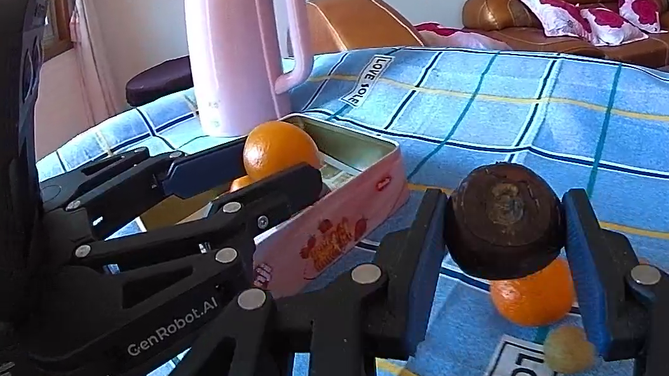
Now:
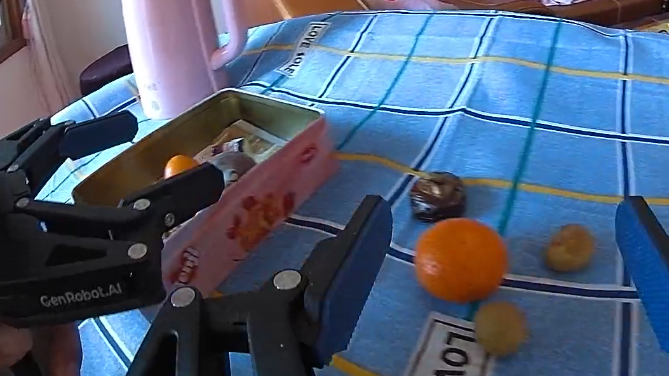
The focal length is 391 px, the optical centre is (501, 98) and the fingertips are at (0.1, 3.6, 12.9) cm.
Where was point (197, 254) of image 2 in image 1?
[270, 270]
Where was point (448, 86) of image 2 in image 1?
[513, 124]
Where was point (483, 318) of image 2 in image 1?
[552, 341]
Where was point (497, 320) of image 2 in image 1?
[565, 343]
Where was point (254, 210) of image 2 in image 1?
[328, 233]
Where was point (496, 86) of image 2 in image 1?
[559, 126]
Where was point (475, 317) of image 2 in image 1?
[545, 340]
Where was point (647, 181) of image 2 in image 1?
out of view
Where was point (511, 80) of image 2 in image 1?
[574, 121]
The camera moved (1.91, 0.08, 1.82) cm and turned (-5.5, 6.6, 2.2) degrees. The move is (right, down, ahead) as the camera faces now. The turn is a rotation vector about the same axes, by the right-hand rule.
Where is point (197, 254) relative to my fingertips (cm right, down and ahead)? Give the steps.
In image 1: (270, 270)
Lens distortion: too large to triangulate
Estimated depth ≈ 15.8 cm
Right of the camera ≈ -17.2 cm
Down from the camera ≈ 8.8 cm
Offset = (right, down, depth) − fingertips = (-17.2, 8.8, 15.8) − (0.1, 3.6, 12.9) = (-17.3, 5.2, 2.9) cm
Between the fingers? no
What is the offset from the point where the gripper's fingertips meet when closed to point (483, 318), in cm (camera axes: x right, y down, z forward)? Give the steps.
In image 1: (552, 341)
Lens distortion: too large to triangulate
Estimated depth ≈ 15.7 cm
Right of the camera ≈ -0.8 cm
Down from the camera ≈ 10.0 cm
Offset = (right, down, depth) − fingertips = (-0.8, 10.0, 15.7) − (0.1, 3.6, 12.9) = (-0.9, 6.4, 2.8) cm
Between the fingers? no
